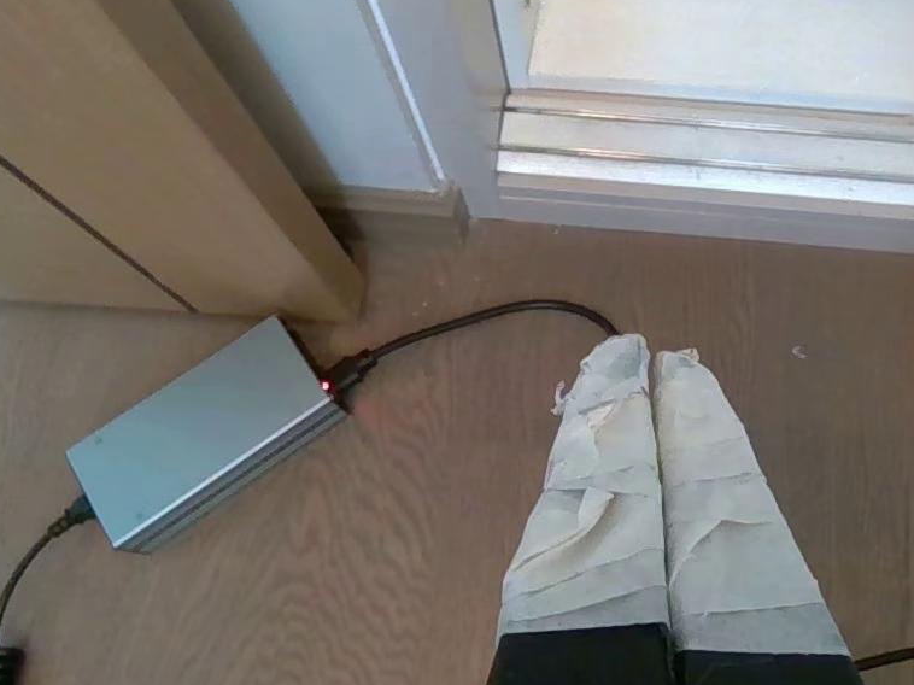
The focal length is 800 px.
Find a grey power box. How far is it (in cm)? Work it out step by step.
Location: (183, 450)
Opposite edges: (94, 511), (310, 367)
Apparent size = sqrt((310 - 94)**2 + (511 - 367)**2) = 260 px
Physical size ~ 21.0 cm
Distance = focal length * physical size / apparent size = 800 * 21.0 / 260 = 64.6 cm
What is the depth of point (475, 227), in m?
0.773
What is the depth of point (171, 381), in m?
0.736
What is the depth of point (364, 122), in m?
0.611
